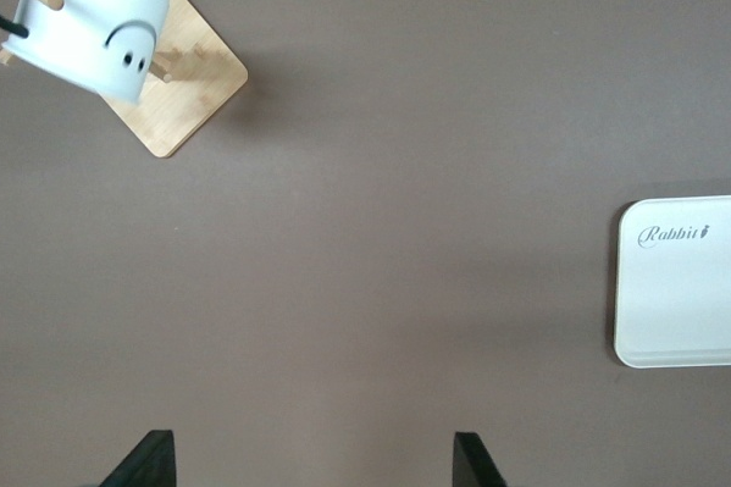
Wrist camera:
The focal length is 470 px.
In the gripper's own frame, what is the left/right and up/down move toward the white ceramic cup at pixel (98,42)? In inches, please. Left by 6.0 in / up by 8.1 in.
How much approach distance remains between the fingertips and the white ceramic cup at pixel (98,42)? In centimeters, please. 16.3 cm.
